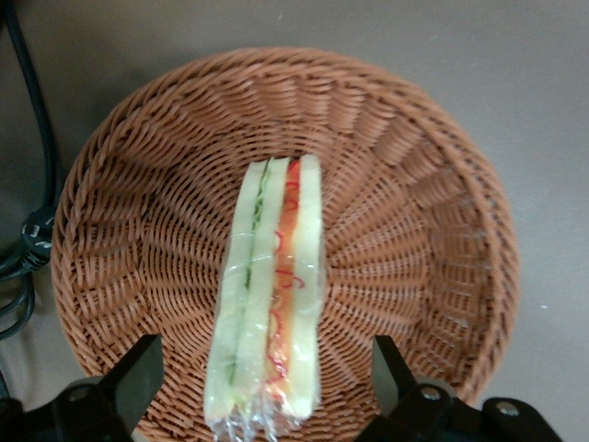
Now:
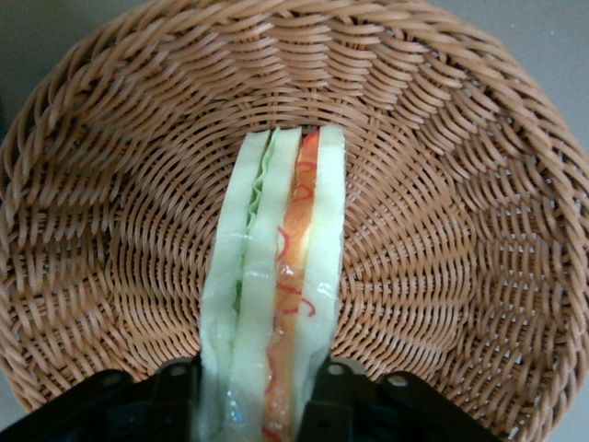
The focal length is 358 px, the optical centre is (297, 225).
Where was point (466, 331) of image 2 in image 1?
[428, 305]
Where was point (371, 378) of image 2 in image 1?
[352, 346]
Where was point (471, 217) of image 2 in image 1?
[423, 213]
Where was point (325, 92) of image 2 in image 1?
[299, 123]
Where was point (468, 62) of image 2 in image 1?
[394, 100]
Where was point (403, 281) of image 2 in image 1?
[370, 266]
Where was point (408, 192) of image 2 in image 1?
[369, 196]
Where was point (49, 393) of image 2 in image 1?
[103, 363]
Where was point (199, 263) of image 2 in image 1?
[211, 260]
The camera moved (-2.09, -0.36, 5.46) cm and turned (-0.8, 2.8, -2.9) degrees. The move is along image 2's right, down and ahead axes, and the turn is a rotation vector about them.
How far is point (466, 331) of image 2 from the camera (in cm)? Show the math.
Same point in image 1: (428, 305)
Lens distortion: small
Without the rotation = (428, 305) rotated by (0.8, -2.8, 2.9) degrees = (404, 304)
Disparity in x = 404 − 466 = -62 px
Pixels from centre = 404 − 297 = 107 px
Depth = (focal length × move right − pixels from centre × move ahead) / disparity = (358 × (-2.09) − 107 × 5.46) / (-62) = (-748.22 − 584.22) / (-62) = -1332.44 / (-62) = 21.5 cm
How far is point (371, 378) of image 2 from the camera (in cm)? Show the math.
Same point in image 1: (352, 346)
Lens distortion: small
Without the rotation = (352, 346) rotated by (0.8, -2.8, 2.9) degrees = (328, 342)
Disparity in x = 328 − 371 = -43 px
Pixels from centre = 328 − 297 = 31 px
Depth = (focal length × move right − pixels from centre × move ahead) / disparity = (358 × (-2.09) − 31 × 5.46) / (-43) = (-748.22 − 169.26) / (-43) = -917.48 / (-43) = 21.3 cm
